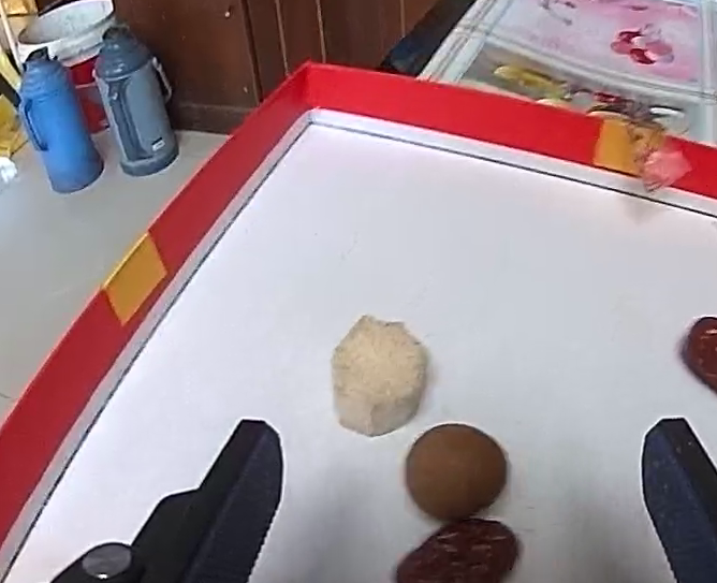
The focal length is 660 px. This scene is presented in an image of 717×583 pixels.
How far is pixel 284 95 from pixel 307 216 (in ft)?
0.17

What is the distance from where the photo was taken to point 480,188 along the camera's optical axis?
0.814 feet

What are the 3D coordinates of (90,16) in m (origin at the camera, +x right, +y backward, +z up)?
(-0.747, -1.572, 0.720)

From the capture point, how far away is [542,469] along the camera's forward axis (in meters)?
0.17

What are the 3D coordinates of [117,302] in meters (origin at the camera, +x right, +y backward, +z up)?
(-0.072, -0.187, -0.004)

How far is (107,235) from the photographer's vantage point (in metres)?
1.46

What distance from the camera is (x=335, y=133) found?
0.896 feet

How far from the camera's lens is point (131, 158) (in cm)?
156.3

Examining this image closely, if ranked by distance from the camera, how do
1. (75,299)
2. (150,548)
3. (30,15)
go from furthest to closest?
(30,15) → (75,299) → (150,548)

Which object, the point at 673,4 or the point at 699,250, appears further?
the point at 673,4

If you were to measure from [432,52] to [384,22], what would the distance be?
1.23 metres

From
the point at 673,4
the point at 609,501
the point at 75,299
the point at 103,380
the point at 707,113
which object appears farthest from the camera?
the point at 75,299

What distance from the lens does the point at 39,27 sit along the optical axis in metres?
1.60

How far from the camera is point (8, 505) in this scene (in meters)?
0.15

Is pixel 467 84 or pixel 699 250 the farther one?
pixel 467 84

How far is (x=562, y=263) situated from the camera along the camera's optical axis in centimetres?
22.0

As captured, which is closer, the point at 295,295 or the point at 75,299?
the point at 295,295

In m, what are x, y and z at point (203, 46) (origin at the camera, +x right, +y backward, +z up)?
(-0.390, -1.494, 0.582)

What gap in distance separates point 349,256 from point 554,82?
0.551 ft

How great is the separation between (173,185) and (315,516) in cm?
149.9

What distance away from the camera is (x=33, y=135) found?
1.47m

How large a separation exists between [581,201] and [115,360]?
176 mm
